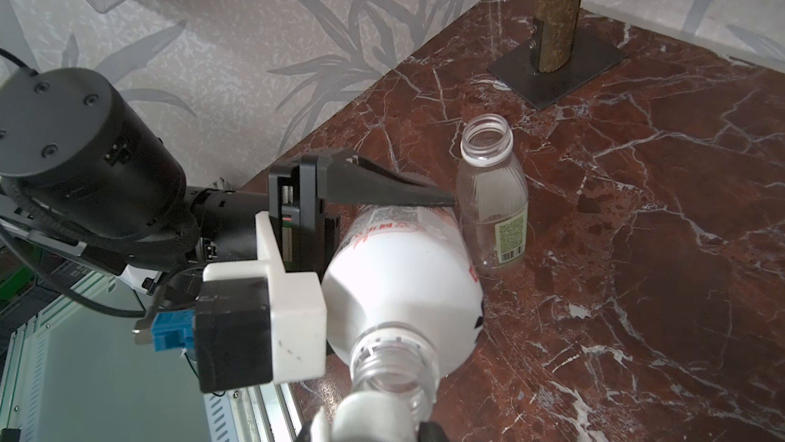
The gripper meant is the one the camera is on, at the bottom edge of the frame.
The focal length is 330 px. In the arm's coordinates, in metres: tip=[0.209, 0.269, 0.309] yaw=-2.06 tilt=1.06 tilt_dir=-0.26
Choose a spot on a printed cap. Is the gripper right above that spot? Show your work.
Printed cap: pixel (368, 439)
Spot straight below the gripper: (371, 435)
Gap right in the image: about 0.004 m
Gap up in the image: about -0.001 m
Image right, in the arm's axes = (cos(yaw), sin(yaw)) = (cos(-2.06), sin(-2.06)) = (-0.470, -0.883)
Image up, in the arm's axes = (-sin(yaw), cos(yaw)) = (0.883, -0.470)
Move = gap right * image right + gap up * image up = 0.004 * (-0.470, -0.883) + (-0.001) * (0.883, -0.470) = (-0.003, -0.003) m
Target = tip + move = (0.209, 0.269) + (-0.003, -0.003) = (0.206, 0.266) m
Length of the move = sqrt((-0.003)^2 + (-0.003)^2) = 0.004 m
Lined up (within 0.02 m)? 0.004 < 0.02, so yes
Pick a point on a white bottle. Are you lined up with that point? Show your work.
White bottle: pixel (403, 281)
Spot straight below the gripper: (371, 435)
Gap right in the image: about 0.007 m
Gap up in the image: about 0.051 m
Image right, in the arm's axes = (cos(yaw), sin(yaw)) = (cos(-2.06), sin(-2.06)) = (-0.470, -0.883)
Image up, in the arm's axes = (-sin(yaw), cos(yaw)) = (0.883, -0.470)
Move = gap right * image right + gap up * image up = 0.007 * (-0.470, -0.883) + 0.051 * (0.883, -0.470) = (0.042, -0.030) m
Target = tip + move = (0.209, 0.269) + (0.042, -0.030) = (0.251, 0.239) m
Length of the move = sqrt(0.042^2 + (-0.030)^2) = 0.052 m
Lined up (within 0.02 m)? 0.052 >= 0.02, so no
